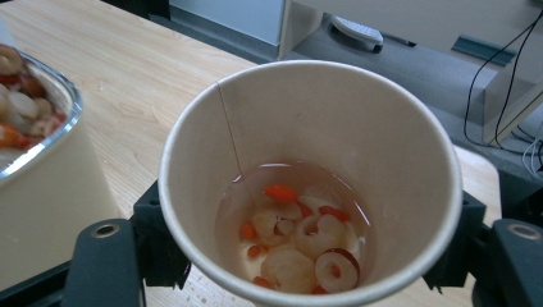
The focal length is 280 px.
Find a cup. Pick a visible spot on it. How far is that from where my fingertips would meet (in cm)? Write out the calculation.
Where the fingertips would meet: at (292, 169), depth ≈ 11.2 cm
Cup: at (318, 111), depth ≈ 10.9 cm
Forward = object depth − fingertip depth = 10.9 − 11.2 = -0.3 cm
Right of the fingertips ≈ 1.0 cm
Down from the fingertips ≈ -2.3 cm
Distance = √(forward² + right² + down²) = √((-0.3)² + 1.0² + (-2.3)²) = 2.5 cm
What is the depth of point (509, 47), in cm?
103.9
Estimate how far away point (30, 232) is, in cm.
14.2
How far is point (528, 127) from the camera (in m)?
1.381
